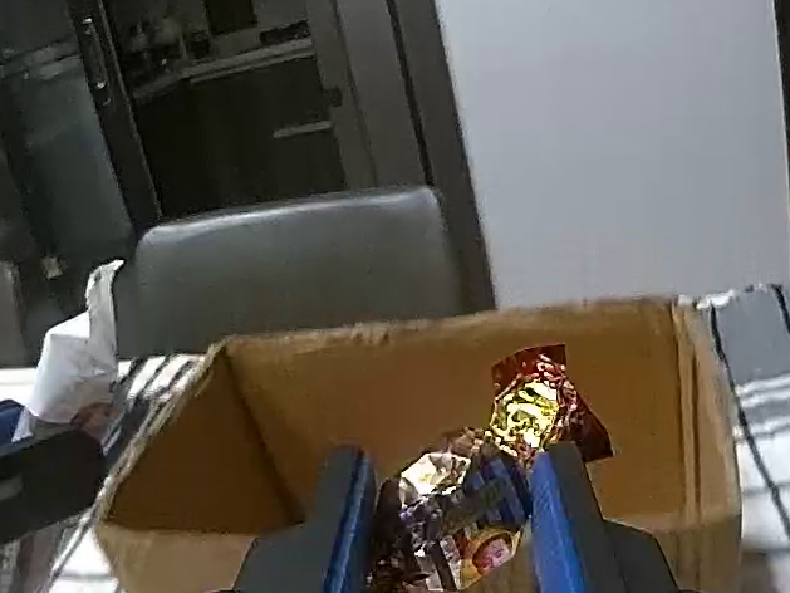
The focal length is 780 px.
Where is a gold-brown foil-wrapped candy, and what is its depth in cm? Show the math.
Pixel: (451, 518)
Edges: (423, 452), (518, 541)
Size in the image = sqrt((518 - 423)^2 + (541 - 452)^2) = 130 px
True size ≈ 2.1 cm
Depth = focal length * true size / size in the image = 780 * 2.1 / 130 = 12.6 cm
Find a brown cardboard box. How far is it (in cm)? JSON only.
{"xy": [221, 471], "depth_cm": 36.4}
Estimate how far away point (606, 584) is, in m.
0.08
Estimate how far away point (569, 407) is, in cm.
12.9
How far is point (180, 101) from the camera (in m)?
3.44
